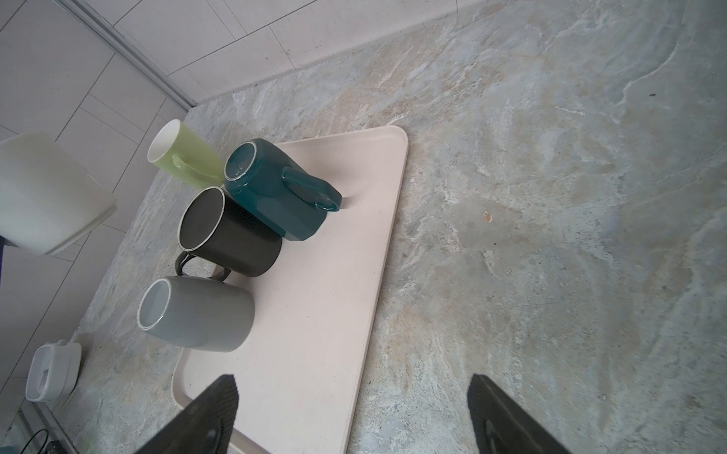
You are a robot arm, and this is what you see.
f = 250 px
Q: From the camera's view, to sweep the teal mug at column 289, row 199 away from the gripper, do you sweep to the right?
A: no
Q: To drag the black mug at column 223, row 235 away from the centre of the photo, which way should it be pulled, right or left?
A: left
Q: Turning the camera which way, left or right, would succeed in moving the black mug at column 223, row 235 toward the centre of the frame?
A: left
